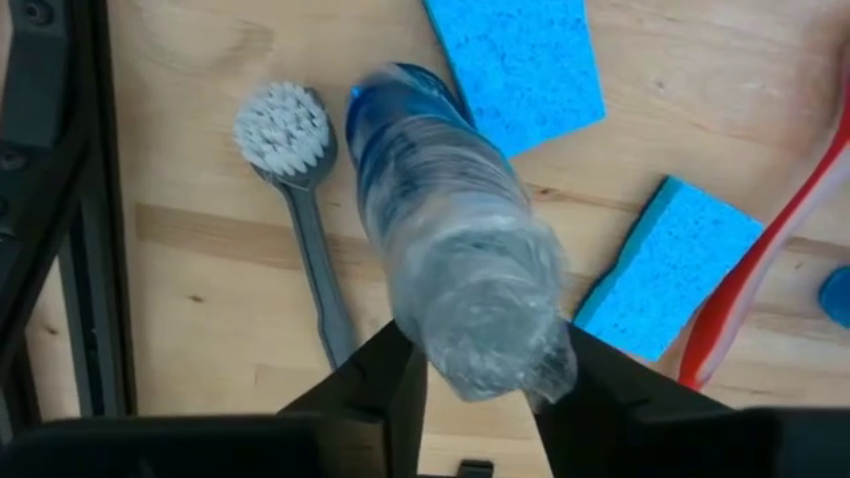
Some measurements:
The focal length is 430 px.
Question: If I'm the end effector, what's the offset to the grey brush from my fingertips?
[A] left by 70 mm, down by 37 mm and forward by 85 mm
[B] right by 70 mm, up by 37 mm and forward by 85 mm
[C] left by 70 mm, up by 37 mm and forward by 85 mm
[D] right by 70 mm, down by 37 mm and forward by 85 mm
Answer: [C] left by 70 mm, up by 37 mm and forward by 85 mm

Question: What's the gripper-frame vertical offset between the gripper's line and the bottle?
[A] up by 27 mm
[B] down by 27 mm
Answer: [A] up by 27 mm

Question: how far in front of the tool tip is the sponge at (692, 238), along the approach
[A] 90 mm
[B] 270 mm
[C] 187 mm
[D] 130 mm
Answer: [D] 130 mm

